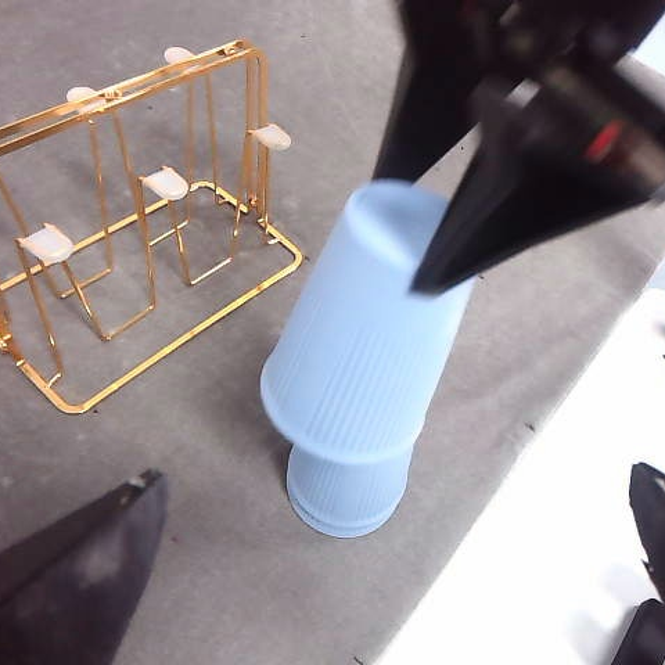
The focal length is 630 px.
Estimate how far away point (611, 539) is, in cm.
47.4
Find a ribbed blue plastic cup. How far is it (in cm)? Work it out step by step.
Pixel: (353, 367)
Edge pixels: (285, 331), (437, 382)
Apparent span = √((437 - 285)² + (382 - 331)²) = 160 px
True span ≈ 7.7 cm
Depth = focal length · true span / apparent span = 630 · 7.7 / 160 = 30.3 cm
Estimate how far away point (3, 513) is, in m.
0.400
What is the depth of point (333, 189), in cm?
63.4
